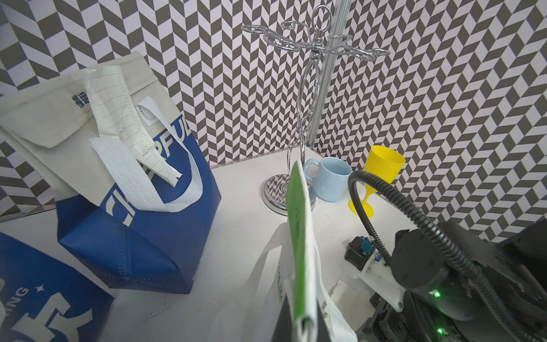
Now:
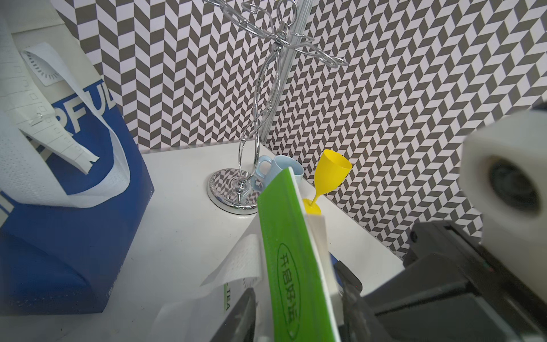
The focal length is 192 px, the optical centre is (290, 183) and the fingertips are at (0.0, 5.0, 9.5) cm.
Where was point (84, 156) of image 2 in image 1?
[173, 174]
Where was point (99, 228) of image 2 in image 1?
[184, 227]
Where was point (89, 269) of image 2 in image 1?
[179, 258]
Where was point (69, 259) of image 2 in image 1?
[167, 250]
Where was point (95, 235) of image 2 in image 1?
[182, 233]
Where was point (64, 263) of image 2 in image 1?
[164, 253]
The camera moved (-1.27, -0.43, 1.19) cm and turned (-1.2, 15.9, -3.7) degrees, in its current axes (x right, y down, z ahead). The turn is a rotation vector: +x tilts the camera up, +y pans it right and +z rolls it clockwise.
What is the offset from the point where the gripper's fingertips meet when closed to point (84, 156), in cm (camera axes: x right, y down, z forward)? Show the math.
Same point in image 1: (173, 174)
Lens distortion: small
With the camera's turn undone = (173, 174) rotated by (1.2, -15.9, 3.7) degrees = (83, 156)
Shift in x = 83 - 84 = -1 px, too small to triangulate
Depth by eye: about 19.5 cm
Right of the camera: about -21.1 cm
Down from the camera: about -2.6 cm
From the fingertips = (right, down, depth) - fingertips = (-21.1, -2.6, 19.5) - (0.0, 5.0, 9.5) = (-21.1, -7.6, 10.0) cm
If I closed now, would that point be between the fingertips? no
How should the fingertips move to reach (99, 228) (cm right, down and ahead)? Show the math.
Same point in image 1: (184, 227)
Lens distortion: small
With the camera's turn undone = (184, 227) rotated by (1.2, -15.9, 3.7) degrees = (97, 222)
Shift in y = 222 - 228 = -6 px, too small to triangulate
Depth by eye: about 22.4 cm
Right of the camera: about -22.6 cm
Down from the camera: about 4.9 cm
From the fingertips = (right, down, depth) - fingertips = (-22.6, 4.9, 22.4) - (0.0, 5.0, 9.5) = (-22.6, -0.1, 12.9) cm
If I closed now, would that point be between the fingertips? no
